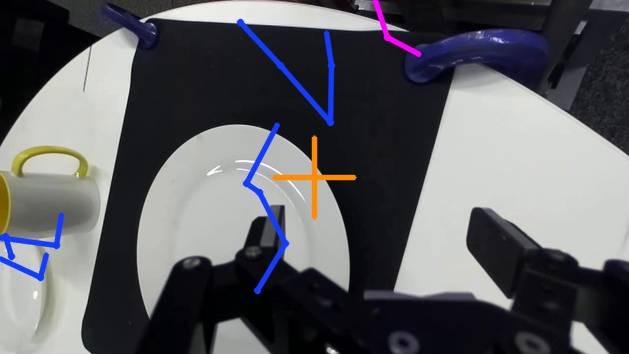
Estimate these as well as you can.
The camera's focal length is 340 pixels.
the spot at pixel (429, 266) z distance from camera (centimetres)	25
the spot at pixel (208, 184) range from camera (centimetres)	34
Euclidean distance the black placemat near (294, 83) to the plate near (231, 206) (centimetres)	13
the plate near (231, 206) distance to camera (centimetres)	33
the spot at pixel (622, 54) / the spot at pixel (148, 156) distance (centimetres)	102
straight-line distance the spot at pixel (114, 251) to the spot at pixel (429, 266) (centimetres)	38
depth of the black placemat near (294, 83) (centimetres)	31
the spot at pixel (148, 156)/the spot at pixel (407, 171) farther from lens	spot at pixel (148, 156)
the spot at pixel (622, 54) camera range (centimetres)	78
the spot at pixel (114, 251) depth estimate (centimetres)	42
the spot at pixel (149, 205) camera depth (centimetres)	36
